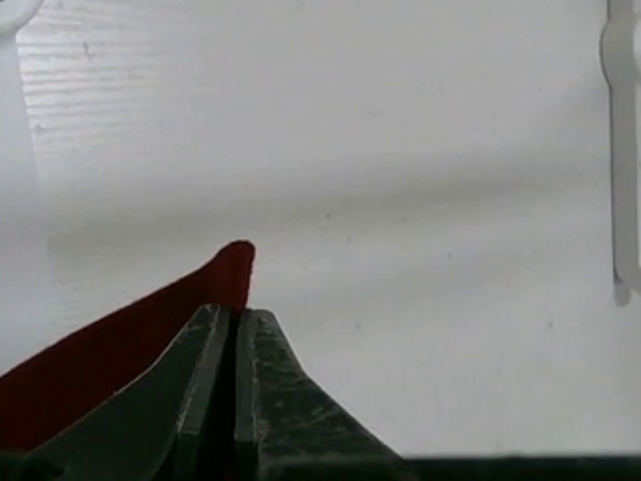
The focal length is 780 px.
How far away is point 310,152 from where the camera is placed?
38.1 cm

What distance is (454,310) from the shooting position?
463mm

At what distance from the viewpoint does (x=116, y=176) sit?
0.304 m

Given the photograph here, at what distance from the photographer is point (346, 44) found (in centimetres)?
40.1

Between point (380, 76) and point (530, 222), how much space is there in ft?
0.545

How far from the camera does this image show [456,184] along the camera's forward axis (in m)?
0.466

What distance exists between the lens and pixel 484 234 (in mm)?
487

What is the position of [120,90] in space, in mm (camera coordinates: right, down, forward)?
(-80, -60, 306)

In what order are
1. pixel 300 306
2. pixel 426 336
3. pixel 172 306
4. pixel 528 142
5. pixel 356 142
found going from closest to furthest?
1. pixel 172 306
2. pixel 300 306
3. pixel 356 142
4. pixel 426 336
5. pixel 528 142

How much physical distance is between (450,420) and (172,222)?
0.724ft

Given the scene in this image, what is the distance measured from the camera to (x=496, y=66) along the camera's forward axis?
0.501 m

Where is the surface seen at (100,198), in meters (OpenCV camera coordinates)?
(-0.086, -0.016, 0.298)

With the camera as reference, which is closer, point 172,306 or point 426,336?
point 172,306

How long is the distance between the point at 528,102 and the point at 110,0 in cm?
31.4

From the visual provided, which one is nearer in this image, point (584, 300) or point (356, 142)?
point (356, 142)

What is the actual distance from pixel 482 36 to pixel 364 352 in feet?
0.711

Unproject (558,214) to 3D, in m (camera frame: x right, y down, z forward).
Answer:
(0.163, -0.018, 0.552)

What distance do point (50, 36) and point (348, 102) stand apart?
0.164 meters

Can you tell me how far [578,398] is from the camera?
0.564 m

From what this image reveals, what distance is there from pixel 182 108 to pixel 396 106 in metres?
0.143

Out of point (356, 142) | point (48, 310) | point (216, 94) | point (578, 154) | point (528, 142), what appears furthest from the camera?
point (578, 154)

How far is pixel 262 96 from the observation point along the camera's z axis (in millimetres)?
359

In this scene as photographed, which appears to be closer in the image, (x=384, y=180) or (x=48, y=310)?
(x=48, y=310)
